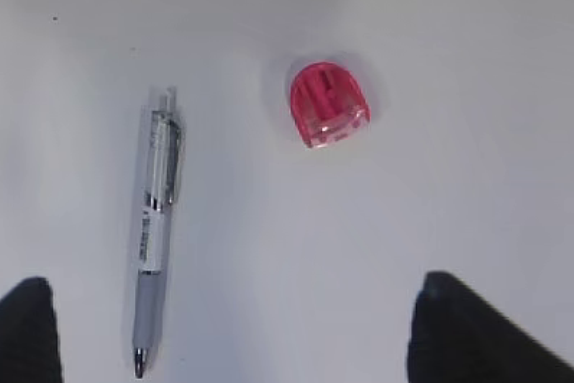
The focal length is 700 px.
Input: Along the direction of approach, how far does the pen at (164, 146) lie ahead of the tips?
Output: Around 23.8 cm.
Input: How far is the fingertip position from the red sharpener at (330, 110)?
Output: Around 24.4 cm.
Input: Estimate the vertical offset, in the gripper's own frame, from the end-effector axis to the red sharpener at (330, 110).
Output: 5.7 cm down.
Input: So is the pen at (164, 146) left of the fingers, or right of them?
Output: Left.
